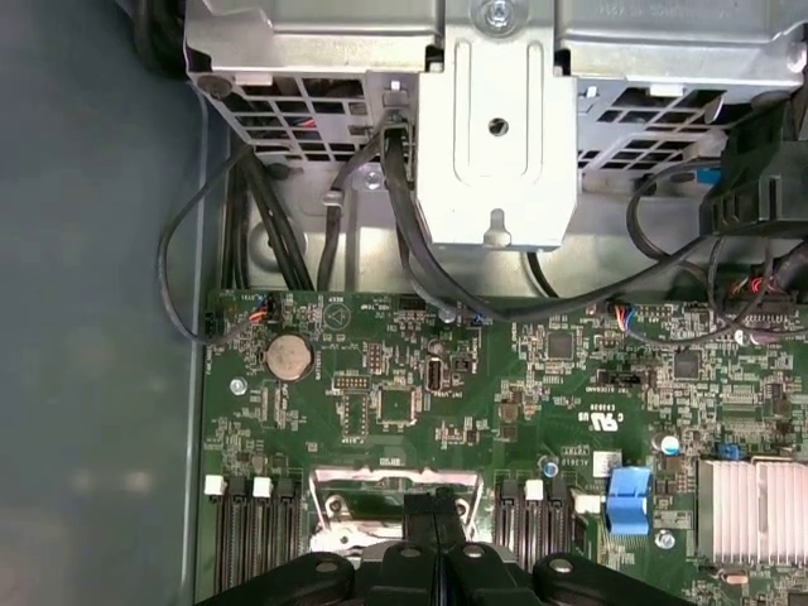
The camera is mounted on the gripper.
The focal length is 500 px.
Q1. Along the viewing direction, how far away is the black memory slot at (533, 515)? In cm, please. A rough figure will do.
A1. 22

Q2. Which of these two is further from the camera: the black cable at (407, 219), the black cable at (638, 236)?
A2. black cable at (638, 236)

